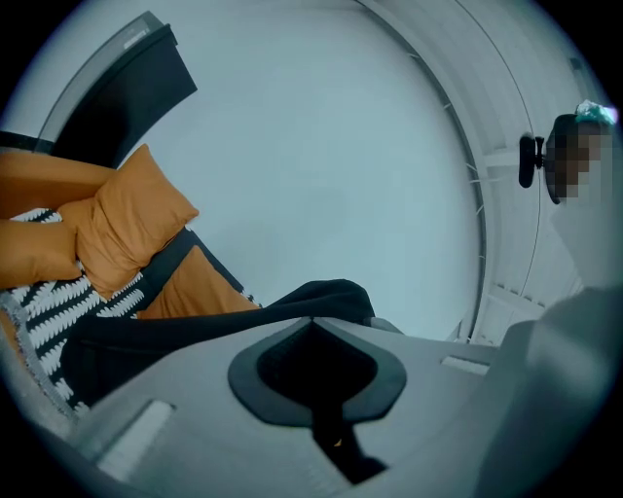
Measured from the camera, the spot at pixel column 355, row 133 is 66 centimetres away.
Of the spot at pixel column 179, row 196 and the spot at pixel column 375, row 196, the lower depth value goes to the spot at pixel column 179, row 196.
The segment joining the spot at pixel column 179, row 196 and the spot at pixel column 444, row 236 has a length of 177 centimetres.
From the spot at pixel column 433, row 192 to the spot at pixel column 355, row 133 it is 75 centimetres.
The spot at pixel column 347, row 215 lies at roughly 74 centimetres from the camera.
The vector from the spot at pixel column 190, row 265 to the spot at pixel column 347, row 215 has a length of 73 centimetres.
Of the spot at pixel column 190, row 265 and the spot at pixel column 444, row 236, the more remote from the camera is the spot at pixel column 444, row 236.
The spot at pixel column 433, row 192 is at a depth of 89 centimetres.
